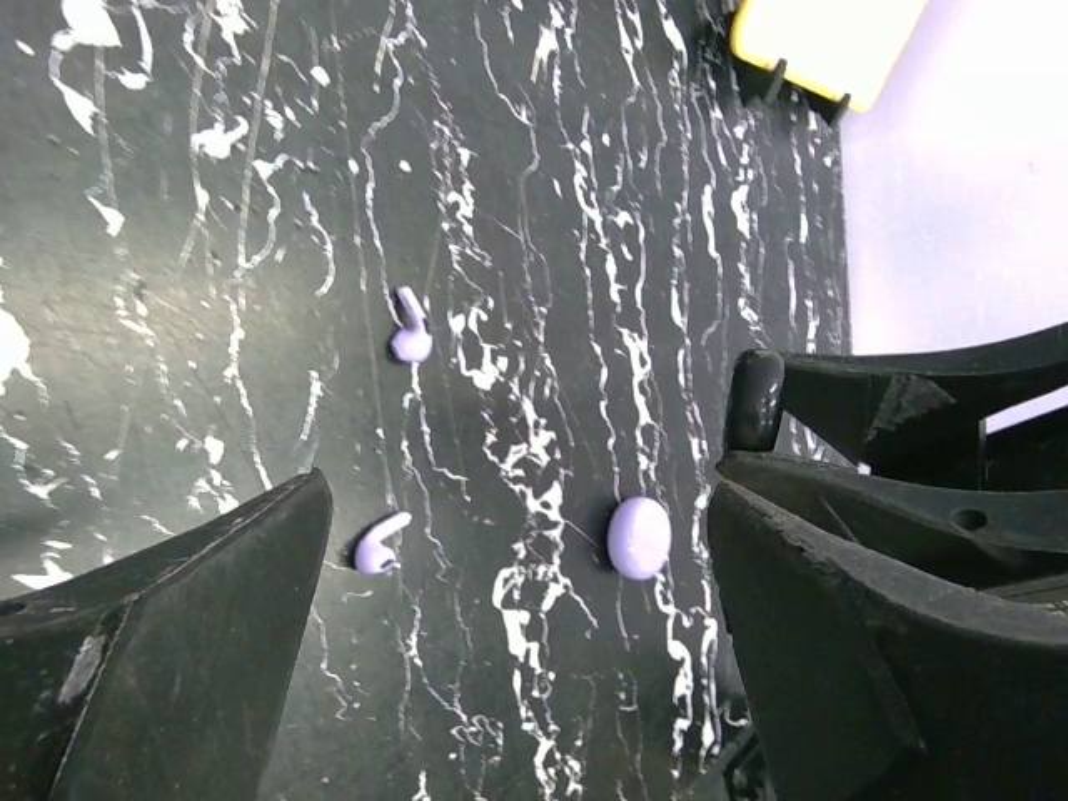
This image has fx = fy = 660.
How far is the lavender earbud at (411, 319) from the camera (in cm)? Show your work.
Physical size ≈ 3.1 cm
Edges: (411, 289), (411, 361)
Apparent size = 361 - 289 = 72 px
Distance from the camera = focal length × physical size / apparent size = 660 × 3.1 / 72 = 28.4 cm
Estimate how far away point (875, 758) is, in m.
0.080
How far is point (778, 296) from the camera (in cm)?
56.7
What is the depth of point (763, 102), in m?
0.547
